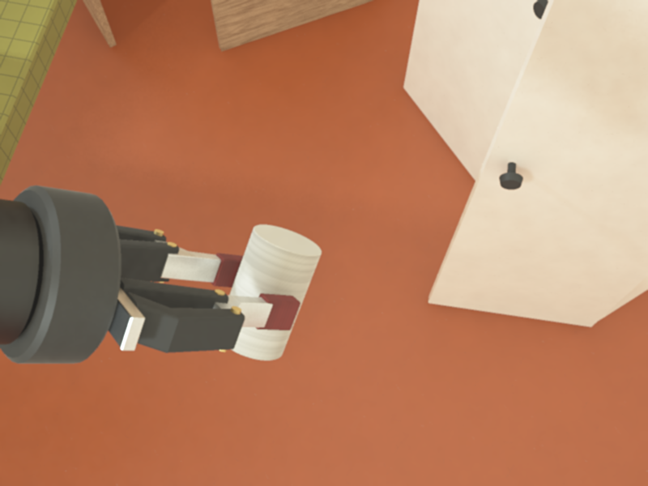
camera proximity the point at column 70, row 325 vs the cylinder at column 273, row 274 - The point at column 70, row 325.
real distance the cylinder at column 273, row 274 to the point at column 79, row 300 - 103mm.
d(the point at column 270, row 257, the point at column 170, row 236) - 1094mm.
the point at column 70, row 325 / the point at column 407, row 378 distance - 1083mm.
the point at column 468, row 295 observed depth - 1312mm.
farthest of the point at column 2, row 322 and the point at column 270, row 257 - The point at column 270, row 257.
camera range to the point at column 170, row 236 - 1425mm.
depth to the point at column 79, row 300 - 285mm.
